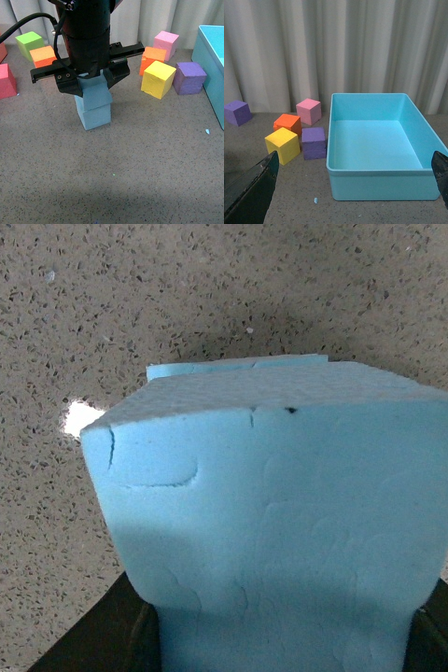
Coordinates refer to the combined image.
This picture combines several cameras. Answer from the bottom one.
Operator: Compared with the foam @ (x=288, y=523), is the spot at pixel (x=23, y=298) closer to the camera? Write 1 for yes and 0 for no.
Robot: 0
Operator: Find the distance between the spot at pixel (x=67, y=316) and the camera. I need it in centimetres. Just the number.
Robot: 17
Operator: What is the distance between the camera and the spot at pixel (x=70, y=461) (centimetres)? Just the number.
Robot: 18
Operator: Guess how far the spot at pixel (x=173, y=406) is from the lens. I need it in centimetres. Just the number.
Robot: 6
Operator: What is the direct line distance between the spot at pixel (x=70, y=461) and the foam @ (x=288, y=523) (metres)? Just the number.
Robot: 0.15
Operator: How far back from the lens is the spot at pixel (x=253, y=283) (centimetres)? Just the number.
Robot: 17
